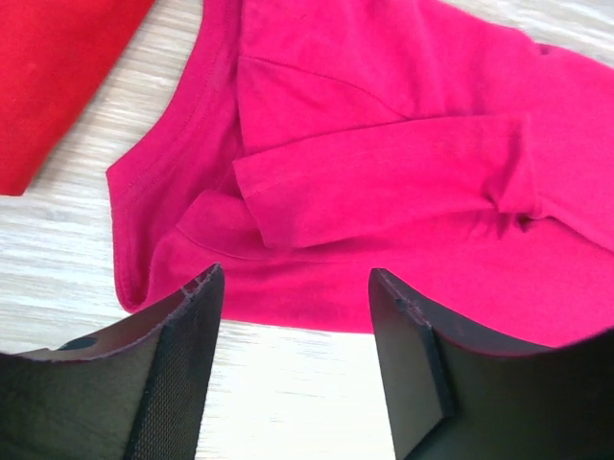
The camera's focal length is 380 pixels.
Toward the cloth at pixel (60, 45), the pink garment at pixel (336, 139) must move in the image in this vertical direction: up.
With the cloth at pixel (60, 45) as the reference, the pink garment at pixel (336, 139) lies to the right in the picture.
